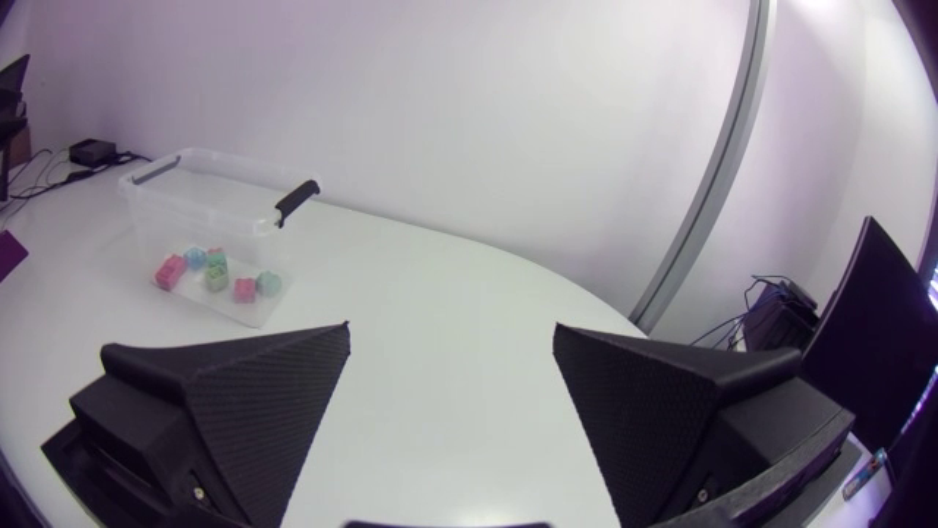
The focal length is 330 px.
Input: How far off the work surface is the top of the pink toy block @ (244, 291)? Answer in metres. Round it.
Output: 0.08 meters
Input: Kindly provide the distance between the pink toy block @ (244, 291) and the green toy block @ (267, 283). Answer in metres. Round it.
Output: 0.04 meters
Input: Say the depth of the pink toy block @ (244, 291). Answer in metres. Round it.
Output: 0.36 meters
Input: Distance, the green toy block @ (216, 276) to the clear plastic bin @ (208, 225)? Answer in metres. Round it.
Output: 0.10 meters
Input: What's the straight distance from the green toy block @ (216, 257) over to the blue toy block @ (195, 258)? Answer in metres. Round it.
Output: 0.05 meters
